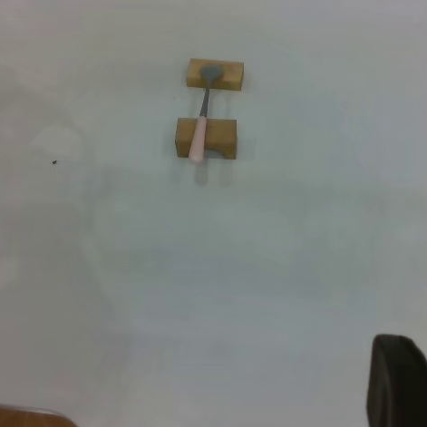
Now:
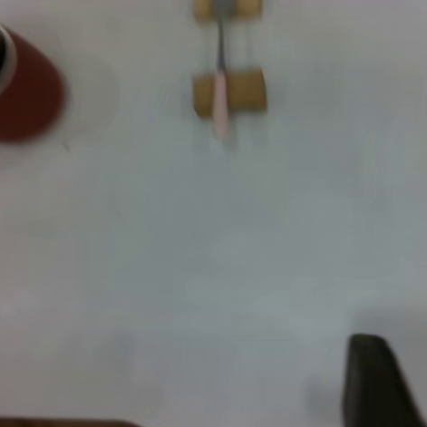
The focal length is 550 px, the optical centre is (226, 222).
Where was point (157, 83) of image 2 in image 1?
[145, 125]
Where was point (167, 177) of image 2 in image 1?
[141, 196]
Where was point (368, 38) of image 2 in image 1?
[325, 119]
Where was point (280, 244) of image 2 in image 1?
[234, 262]
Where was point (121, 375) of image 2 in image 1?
[62, 361]
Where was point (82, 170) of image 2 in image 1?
[65, 181]
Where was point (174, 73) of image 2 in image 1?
[161, 120]
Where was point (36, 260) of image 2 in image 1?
[3, 249]
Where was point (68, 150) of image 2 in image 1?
[55, 164]
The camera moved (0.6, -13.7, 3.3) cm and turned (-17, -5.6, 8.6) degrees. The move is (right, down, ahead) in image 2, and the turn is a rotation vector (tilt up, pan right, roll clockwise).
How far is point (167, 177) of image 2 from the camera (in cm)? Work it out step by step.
Match in image 1: (141, 196)
Lens distortion: small
With the camera's turn undone = (141, 196) rotated by (17, 5.6, -8.6) degrees = (177, 37)
Parallax in y = 37 − 177 = -140 px
Pixels from centre = 37 − 222 = -185 px
Depth = (focal length × move down − pixels from centre × move ahead) / parallax = (550 × (-13.7) − (-185) × 3.3) / (-140) = (-7535 − (-610.5)) / (-140) = -6924.5 / (-140) = 49.5 cm
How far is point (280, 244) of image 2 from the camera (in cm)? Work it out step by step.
Match in image 1: (234, 262)
Lens distortion: small
With the camera's turn undone = (234, 262) rotated by (17, 5.6, -8.6) degrees = (283, 91)
Parallax in y = 91 − 244 = -153 px
Pixels from centre = 91 − 222 = -131 px
Depth = (focal length × move down − pixels from centre × move ahead) / parallax = (550 × (-13.7) − (-131) × 3.3) / (-153) = (-7535 − (-432.3)) / (-153) = -7102.7 / (-153) = 46.4 cm
